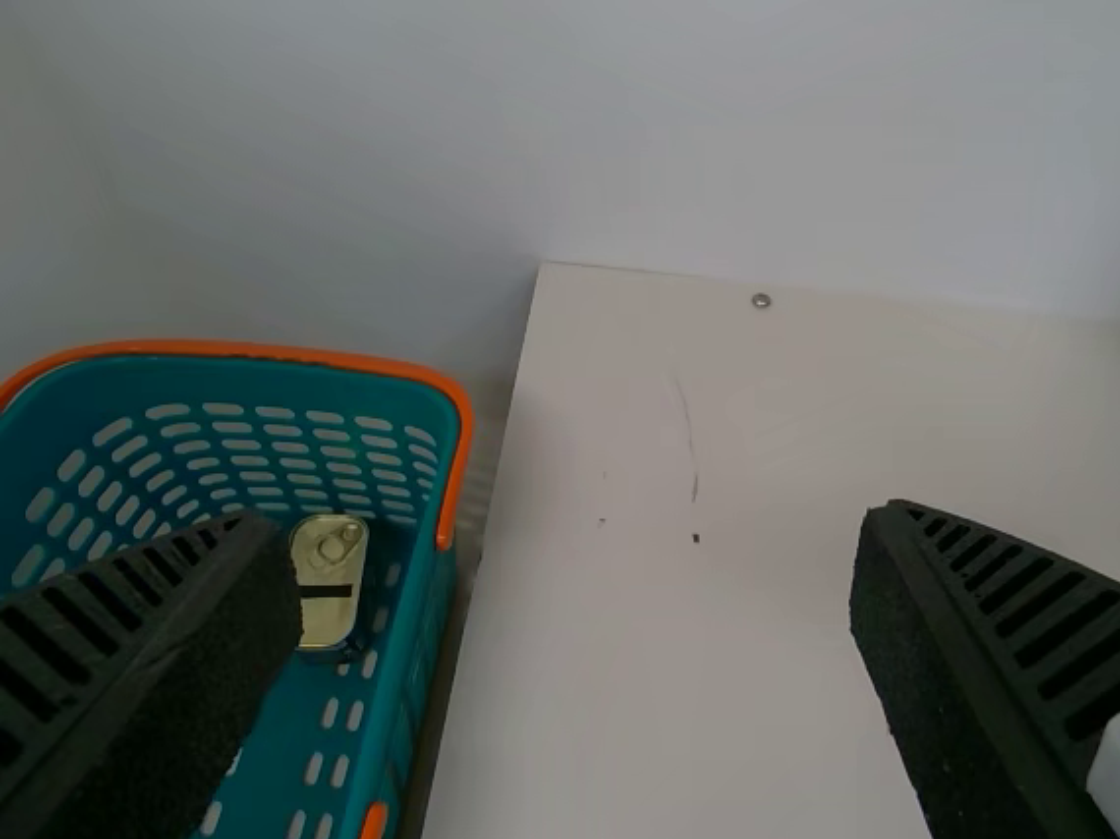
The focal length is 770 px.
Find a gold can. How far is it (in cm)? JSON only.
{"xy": [329, 578], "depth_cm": 53.8}
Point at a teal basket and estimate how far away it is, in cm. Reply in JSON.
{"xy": [423, 570], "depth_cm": 37.7}
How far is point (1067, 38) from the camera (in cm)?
42.8
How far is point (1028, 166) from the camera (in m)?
0.49
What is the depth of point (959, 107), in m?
0.47
